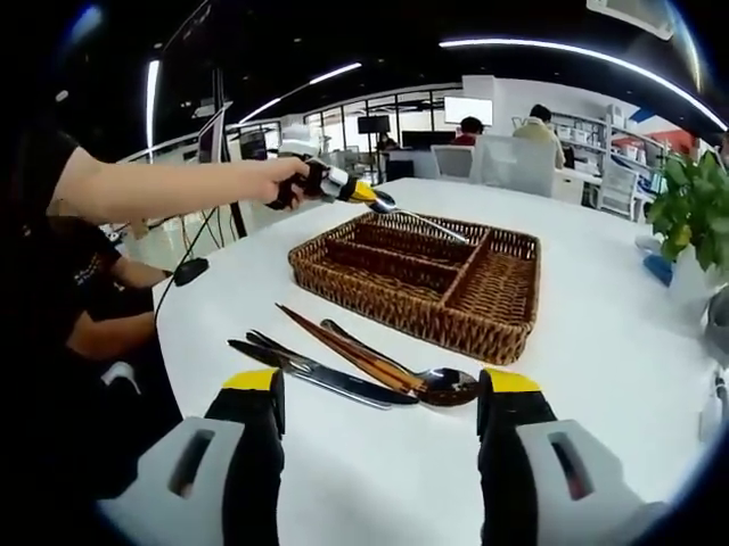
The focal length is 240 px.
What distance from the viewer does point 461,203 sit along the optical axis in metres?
0.734

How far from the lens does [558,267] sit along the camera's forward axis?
1.221ft

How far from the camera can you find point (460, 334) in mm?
225

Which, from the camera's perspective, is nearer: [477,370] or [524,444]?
[524,444]

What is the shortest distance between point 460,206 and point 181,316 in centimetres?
76.2

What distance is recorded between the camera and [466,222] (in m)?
0.424

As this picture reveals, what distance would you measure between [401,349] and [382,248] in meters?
0.238

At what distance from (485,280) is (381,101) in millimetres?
5846

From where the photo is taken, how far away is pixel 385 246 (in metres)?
0.451

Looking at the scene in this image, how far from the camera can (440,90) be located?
4153 millimetres

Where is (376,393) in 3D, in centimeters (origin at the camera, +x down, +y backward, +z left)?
(11.7, -20.1, 0.1)

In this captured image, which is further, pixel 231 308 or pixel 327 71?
pixel 327 71

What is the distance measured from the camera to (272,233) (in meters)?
0.631

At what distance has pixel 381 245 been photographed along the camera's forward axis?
45.4 centimetres

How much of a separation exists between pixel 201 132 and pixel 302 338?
916 millimetres

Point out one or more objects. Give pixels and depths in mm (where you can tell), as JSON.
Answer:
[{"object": "fork", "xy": [269, 342], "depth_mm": 264}, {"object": "metal spoon", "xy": [427, 222], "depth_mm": 454}, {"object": "potted plant", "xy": [689, 211]}, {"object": "wicker basket", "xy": [422, 302], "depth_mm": 238}, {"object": "dark spoon", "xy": [447, 388], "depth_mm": 180}, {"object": "knife", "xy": [330, 382], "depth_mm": 214}]

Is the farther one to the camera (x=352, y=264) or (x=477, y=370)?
(x=352, y=264)

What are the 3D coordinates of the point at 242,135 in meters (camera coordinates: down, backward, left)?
(-3.241, -4.628, 3.360)
